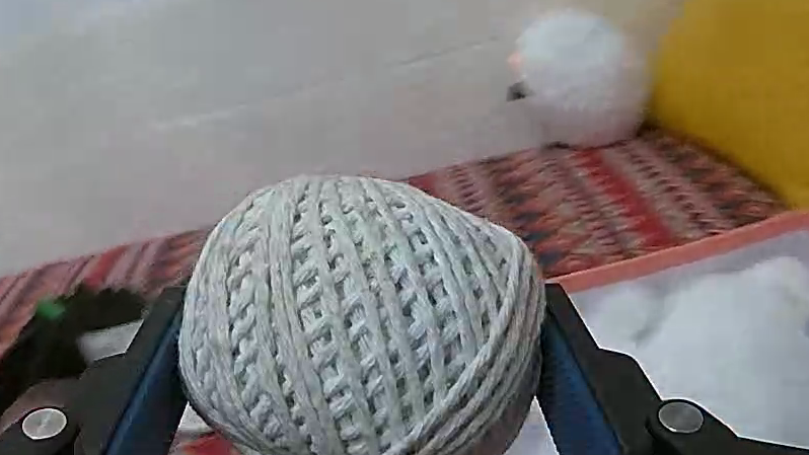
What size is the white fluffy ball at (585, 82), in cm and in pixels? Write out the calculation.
True size ~ 18.7 cm
Edge pixels: (555, 11), (610, 142)
Apparent size = sqrt((610 - 555)**2 + (142 - 11)**2) = 142 px
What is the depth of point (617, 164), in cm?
73.5
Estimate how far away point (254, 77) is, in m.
0.843
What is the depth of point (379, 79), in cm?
85.1
